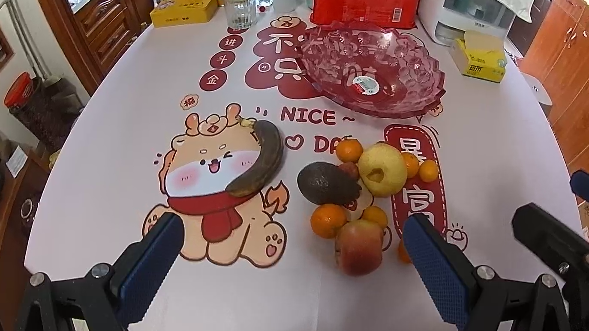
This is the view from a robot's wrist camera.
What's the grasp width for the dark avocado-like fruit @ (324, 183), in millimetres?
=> 51 millimetres
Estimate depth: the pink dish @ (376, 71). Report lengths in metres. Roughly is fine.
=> 0.51 metres
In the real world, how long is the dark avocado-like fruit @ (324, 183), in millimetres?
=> 81 millimetres
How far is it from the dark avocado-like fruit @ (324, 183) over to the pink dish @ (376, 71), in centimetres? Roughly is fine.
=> 31 centimetres
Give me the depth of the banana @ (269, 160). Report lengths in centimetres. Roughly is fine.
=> 36 centimetres
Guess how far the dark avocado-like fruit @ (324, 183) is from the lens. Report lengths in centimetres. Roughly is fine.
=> 32 centimetres
